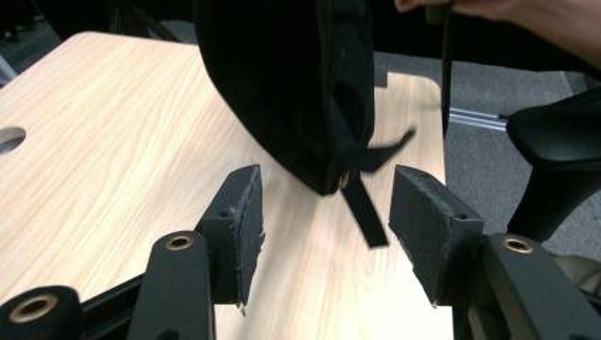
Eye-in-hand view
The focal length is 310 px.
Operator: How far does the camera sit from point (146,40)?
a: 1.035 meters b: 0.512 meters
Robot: b
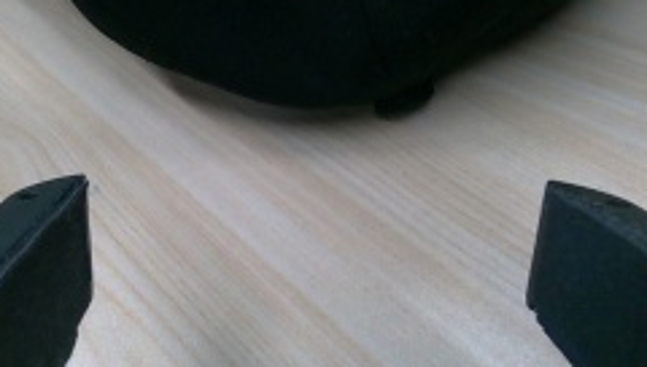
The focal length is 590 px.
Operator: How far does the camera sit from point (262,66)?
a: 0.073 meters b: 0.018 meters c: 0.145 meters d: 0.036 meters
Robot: c
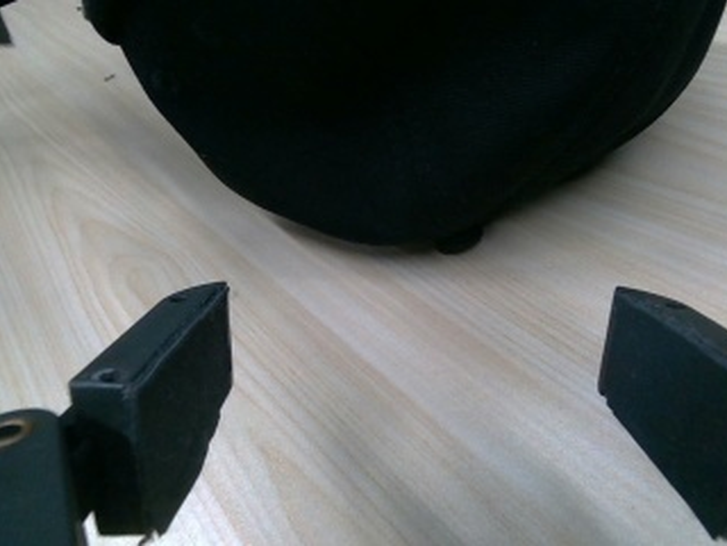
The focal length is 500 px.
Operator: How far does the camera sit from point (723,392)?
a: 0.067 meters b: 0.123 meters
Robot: a
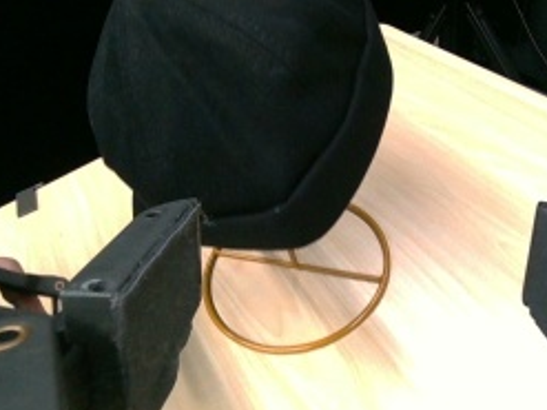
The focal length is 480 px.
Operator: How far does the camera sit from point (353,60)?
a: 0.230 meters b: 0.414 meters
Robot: a
